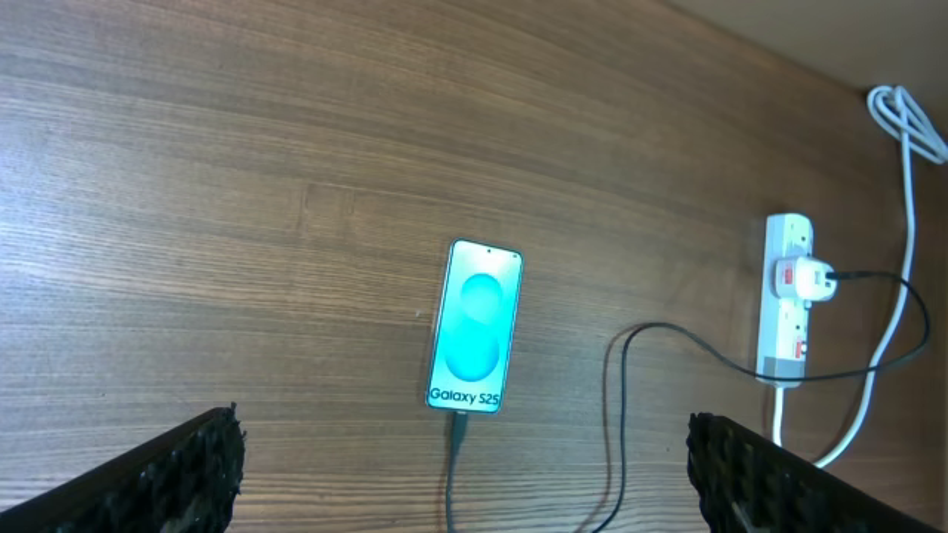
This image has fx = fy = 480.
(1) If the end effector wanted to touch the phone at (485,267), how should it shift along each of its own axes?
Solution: 0.9 centimeters right, then 11.5 centimeters down, then 31.1 centimeters forward.
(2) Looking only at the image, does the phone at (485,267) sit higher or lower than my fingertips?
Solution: Higher.
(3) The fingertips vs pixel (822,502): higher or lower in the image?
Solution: Higher.
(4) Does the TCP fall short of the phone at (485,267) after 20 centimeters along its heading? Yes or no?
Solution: Yes.
